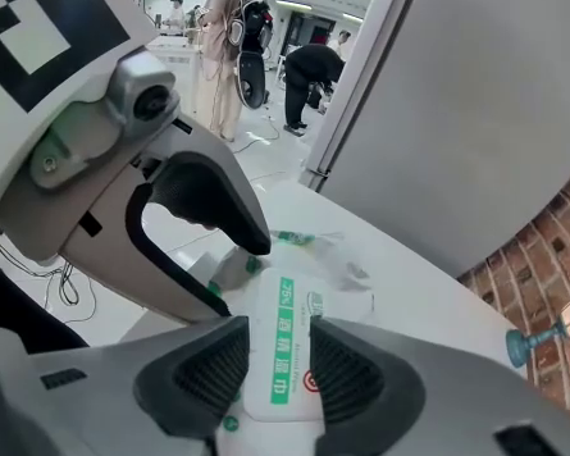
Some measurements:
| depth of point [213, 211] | 13.2 cm |
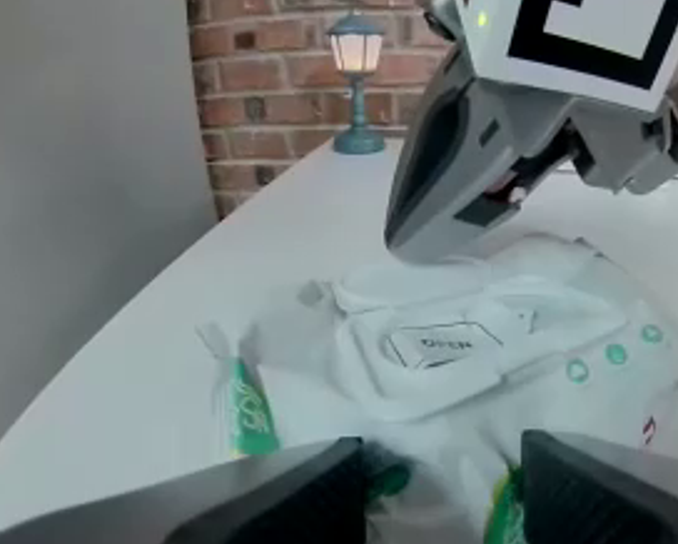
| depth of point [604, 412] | 9.0 cm |
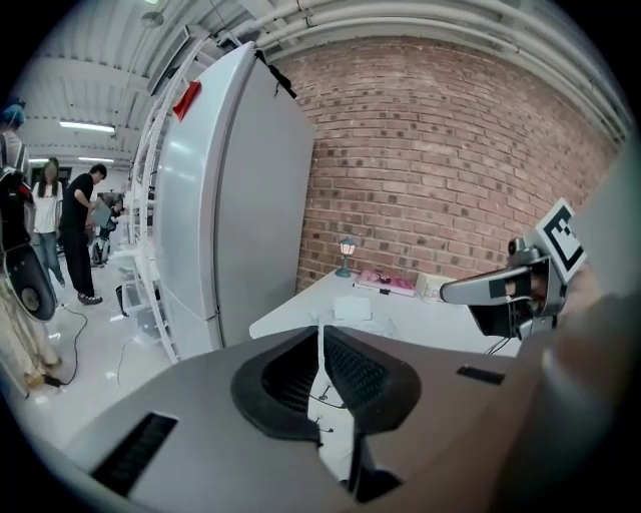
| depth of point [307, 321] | 34.8 cm |
